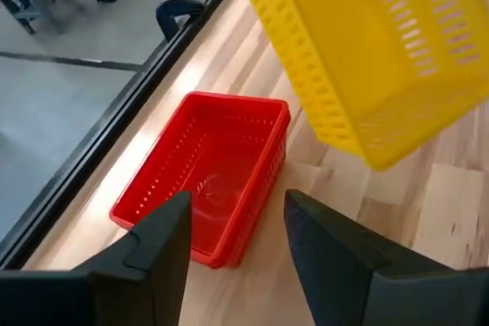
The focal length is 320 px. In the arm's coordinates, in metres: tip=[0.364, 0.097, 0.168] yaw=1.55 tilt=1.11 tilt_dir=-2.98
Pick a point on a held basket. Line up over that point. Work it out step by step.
Held basket: at (378, 58)
Where the gripper would land: below the picture
Offset right in the picture ≈ 0.097 m
Offset up in the picture ≈ 0.160 m
Picture right, in the arm's axes = (cos(yaw), sin(yaw)) = (cos(1.55), sin(1.55)) = (0.021, 1.000)
Picture up, in the arm's axes = (-sin(yaw), cos(yaw)) = (-1.000, 0.021)
Move = offset right × picture right + offset up × picture up = 0.097 × (0.021, 1.000) + 0.160 × (-1.000, 0.021) = (-0.158, 0.100) m
New position = tip + move = (0.364, 0.097) + (-0.158, 0.100) = (0.206, 0.197) m
Distance to move = √((-0.158)² + 0.100²) = 0.187 m
Already lined up (within 0.02 m)? 0.187 ≥ 0.02, so no
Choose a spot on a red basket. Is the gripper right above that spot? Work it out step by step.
Red basket: at (206, 176)
Where the gripper would land: below the picture
Offset right in the picture ≈ -0.078 m
Offset up in the picture ≈ 0.147 m
Picture right, in the arm's axes = (cos(yaw), sin(yaw)) = (cos(1.55), sin(1.55)) = (0.021, 1.000)
Picture up, in the arm's axes = (-sin(yaw), cos(yaw)) = (-1.000, 0.021)
Move = offset right × picture right + offset up × picture up = -0.078 × (0.021, 1.000) + 0.147 × (-1.000, 0.021) = (-0.149, -0.075) m
New position = tip + move = (0.364, 0.097) + (-0.149, -0.075) = (0.215, 0.022) m
Distance to move = √((-0.149)² + (-0.075)²) = 0.167 m
Lined up (within 0.02 m)? 0.167 ≥ 0.02, so no
